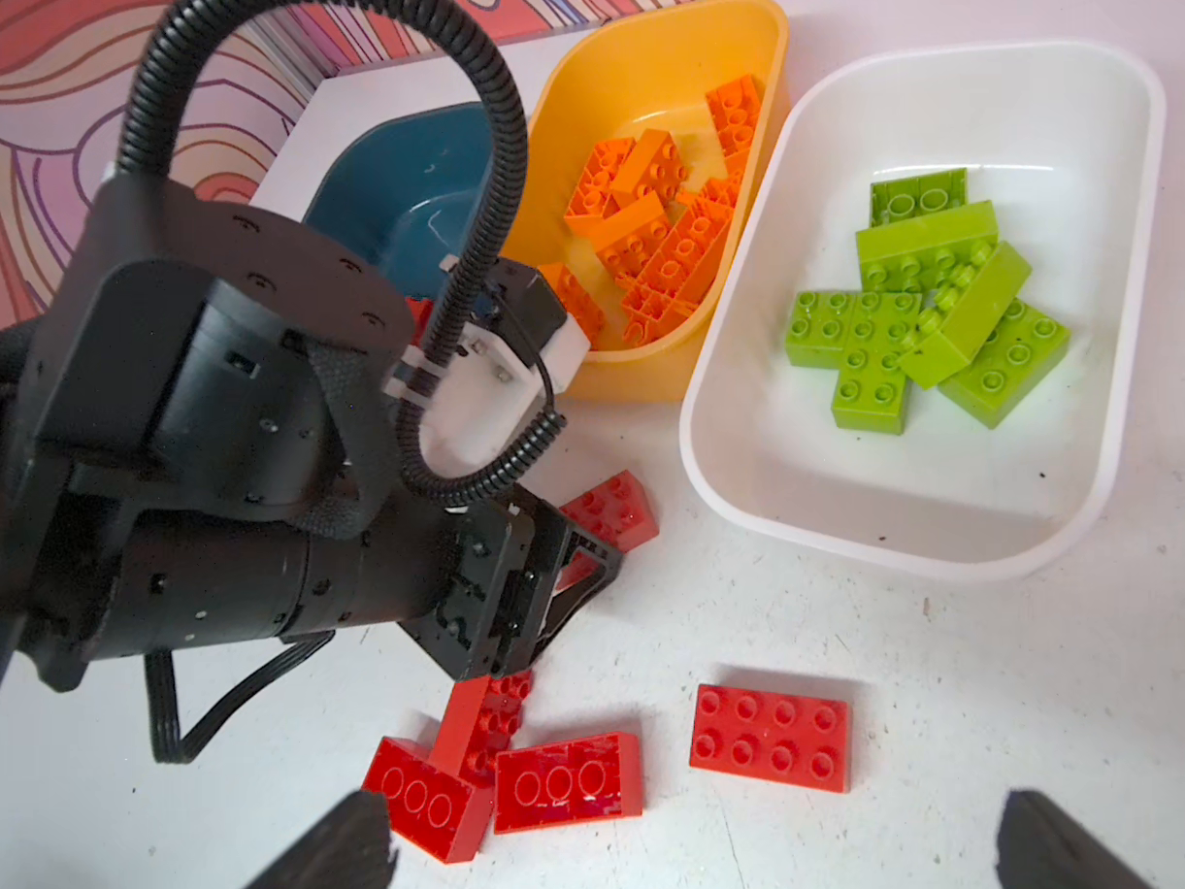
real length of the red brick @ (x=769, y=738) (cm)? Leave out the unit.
6.4
